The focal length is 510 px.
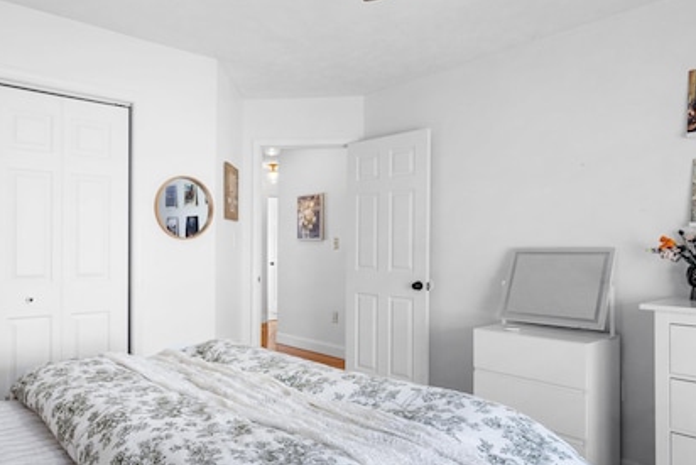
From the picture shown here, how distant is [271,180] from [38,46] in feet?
16.1

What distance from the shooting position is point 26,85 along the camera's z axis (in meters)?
2.63

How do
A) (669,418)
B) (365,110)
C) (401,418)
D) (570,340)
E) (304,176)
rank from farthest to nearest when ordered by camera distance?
1. (304,176)
2. (365,110)
3. (570,340)
4. (669,418)
5. (401,418)

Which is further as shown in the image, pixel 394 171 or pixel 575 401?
pixel 394 171

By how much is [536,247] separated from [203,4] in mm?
2364

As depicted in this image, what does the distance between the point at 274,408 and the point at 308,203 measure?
4488mm

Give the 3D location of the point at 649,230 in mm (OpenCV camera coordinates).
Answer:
(1540, 2, 2878)

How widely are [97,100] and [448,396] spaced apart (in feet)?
8.56

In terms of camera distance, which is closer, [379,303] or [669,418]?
[669,418]

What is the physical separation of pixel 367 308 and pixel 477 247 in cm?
99

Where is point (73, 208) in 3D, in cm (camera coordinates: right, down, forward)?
(-157, -13, 278)

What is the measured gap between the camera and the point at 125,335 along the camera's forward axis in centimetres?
297

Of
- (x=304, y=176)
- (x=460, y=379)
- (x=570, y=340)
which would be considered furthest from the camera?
(x=304, y=176)

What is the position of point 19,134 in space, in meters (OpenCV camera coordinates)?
(-1.77, -0.53, 2.60)

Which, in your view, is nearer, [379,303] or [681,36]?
[681,36]

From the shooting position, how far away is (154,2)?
8.66 ft

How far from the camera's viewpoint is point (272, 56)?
339cm

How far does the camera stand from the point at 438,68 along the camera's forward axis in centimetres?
373

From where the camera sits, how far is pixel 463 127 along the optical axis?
3656 mm

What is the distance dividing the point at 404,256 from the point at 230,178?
1407 mm

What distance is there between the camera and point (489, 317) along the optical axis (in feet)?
11.4

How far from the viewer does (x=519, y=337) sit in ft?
9.35

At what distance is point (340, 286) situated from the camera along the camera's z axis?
18.1 feet
